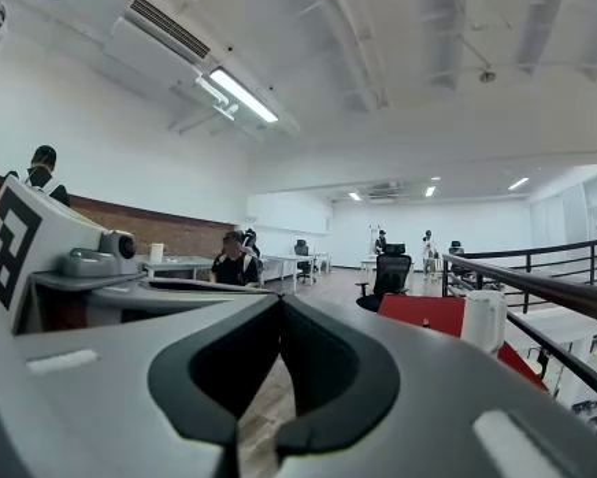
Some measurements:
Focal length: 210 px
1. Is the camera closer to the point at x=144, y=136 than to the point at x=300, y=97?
Yes.
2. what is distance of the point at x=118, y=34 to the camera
About 0.78m.
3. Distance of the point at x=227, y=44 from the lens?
About 1.54m.
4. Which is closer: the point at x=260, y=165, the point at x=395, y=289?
The point at x=395, y=289.
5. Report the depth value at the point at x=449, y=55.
About 1.63m.
